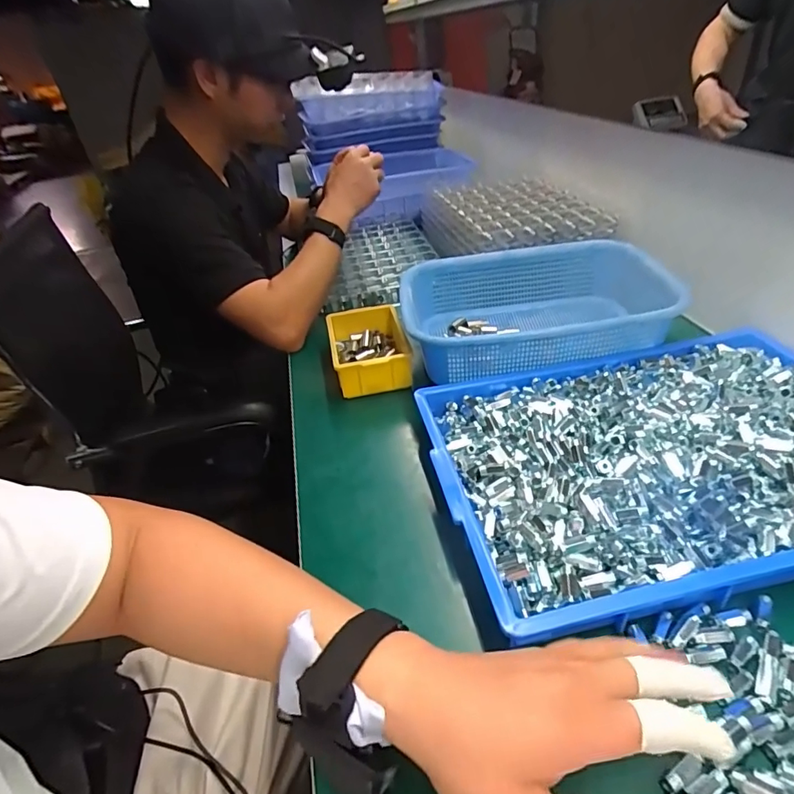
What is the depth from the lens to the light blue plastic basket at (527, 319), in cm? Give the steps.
Edge pixels: (403, 328), (681, 282)
Physical size parallel to the image plane ≈ 37.8 cm
Apparent size = √((681 − 403)² + (328 − 282)²) = 282 px
Focal length ≈ 490 px
Distance from the camera = focal length × physical size / apparent size = 490 × 37.8 / 282 = 65.7 cm
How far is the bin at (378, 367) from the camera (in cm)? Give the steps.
Edge pixels: (363, 308), (378, 394)
Physical size parallel to the image plane ≈ 11.8 cm
Apparent size = √((378 − 363)² + (394 − 308)²) = 87 px
Distance from the camera = focal length × physical size / apparent size = 490 × 11.8 / 87 = 66.5 cm
